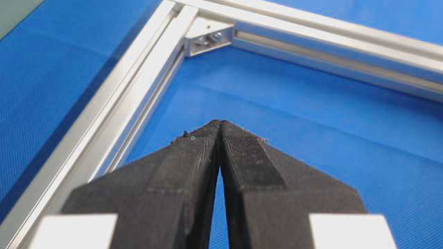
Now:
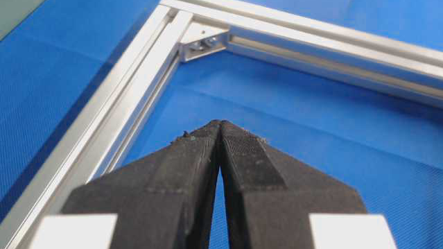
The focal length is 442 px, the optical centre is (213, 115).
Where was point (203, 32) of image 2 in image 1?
[208, 27]
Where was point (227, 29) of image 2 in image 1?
[232, 24]
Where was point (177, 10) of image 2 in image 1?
[183, 5]
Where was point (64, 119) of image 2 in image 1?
[70, 113]
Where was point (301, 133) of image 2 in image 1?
[307, 128]
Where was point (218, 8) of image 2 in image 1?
[223, 3]
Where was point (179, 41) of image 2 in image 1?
[184, 35]
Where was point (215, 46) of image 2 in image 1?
[221, 41]
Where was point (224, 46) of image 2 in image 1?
[229, 41]
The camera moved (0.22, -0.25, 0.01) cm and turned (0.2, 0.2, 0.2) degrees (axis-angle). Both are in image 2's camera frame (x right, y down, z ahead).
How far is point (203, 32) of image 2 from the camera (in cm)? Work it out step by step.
Same point in image 1: (208, 27)
Lens distortion: small
Without the rotation = (208, 27) rotated by (-0.2, -0.2, -0.2) degrees = (206, 29)
Shift in x = 206 - 203 = 3 px, too small to triangulate
Depth by eye ≈ 32.0 cm
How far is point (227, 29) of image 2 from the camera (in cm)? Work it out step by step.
Same point in image 1: (232, 24)
Lens distortion: small
Without the rotation = (232, 24) rotated by (-0.2, -0.2, -0.2) degrees = (230, 26)
Shift in x = 230 - 227 = 3 px, too small to triangulate
Depth by eye ≈ 32.1 cm
